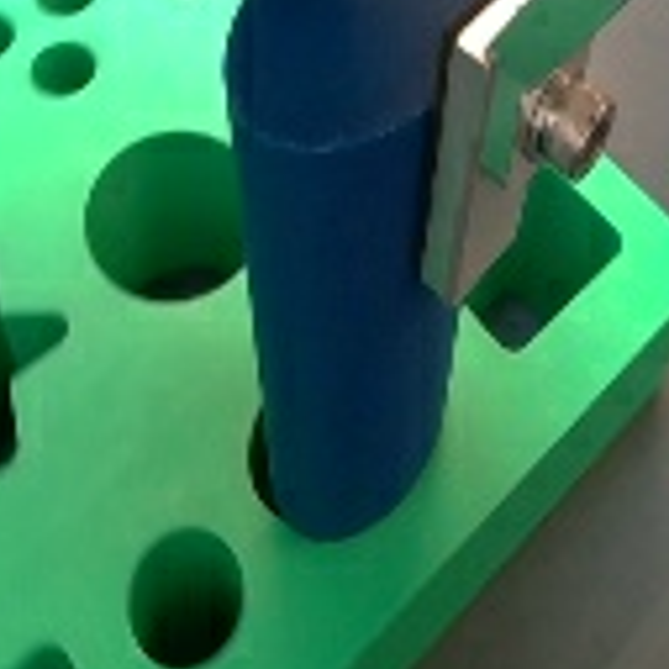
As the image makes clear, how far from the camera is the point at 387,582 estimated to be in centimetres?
19.4

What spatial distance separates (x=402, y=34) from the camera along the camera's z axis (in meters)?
0.125

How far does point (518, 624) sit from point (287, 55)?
6.48 inches

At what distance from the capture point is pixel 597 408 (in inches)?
8.98

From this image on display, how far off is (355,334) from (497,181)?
0.034 m

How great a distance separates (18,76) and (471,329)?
15.9 cm

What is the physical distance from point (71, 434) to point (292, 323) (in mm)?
90

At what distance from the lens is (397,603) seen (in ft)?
0.629

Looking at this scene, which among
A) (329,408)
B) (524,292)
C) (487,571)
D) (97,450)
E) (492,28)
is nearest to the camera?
(492,28)

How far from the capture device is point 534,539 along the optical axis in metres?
0.255

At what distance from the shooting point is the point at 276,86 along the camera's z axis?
120mm

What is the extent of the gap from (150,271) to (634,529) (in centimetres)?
17.3

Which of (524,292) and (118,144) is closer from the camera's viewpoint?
(118,144)

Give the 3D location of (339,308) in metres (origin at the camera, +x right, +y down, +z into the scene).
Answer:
(0.001, -0.003, 0.137)

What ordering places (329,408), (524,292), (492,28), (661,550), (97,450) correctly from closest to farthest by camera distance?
1. (492,28)
2. (329,408)
3. (97,450)
4. (661,550)
5. (524,292)

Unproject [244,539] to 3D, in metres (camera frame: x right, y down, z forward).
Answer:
(-0.021, 0.037, 0.196)

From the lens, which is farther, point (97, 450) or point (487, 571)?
point (487, 571)

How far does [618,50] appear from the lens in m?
0.367

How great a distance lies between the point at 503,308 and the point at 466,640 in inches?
3.67

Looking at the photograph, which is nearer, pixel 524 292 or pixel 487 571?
pixel 487 571

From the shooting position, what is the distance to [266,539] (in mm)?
197

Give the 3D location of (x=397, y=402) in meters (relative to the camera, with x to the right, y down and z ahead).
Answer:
(0.012, 0.010, 0.161)

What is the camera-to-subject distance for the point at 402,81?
0.394 feet
